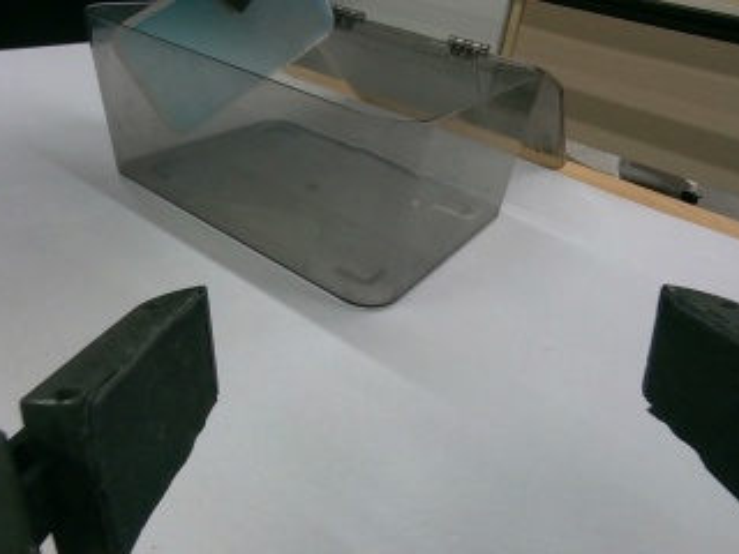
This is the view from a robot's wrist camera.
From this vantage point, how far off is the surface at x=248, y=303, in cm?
That's 25 centimeters.

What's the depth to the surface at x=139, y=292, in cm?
It's 25 centimeters away.

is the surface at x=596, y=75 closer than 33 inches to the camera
no

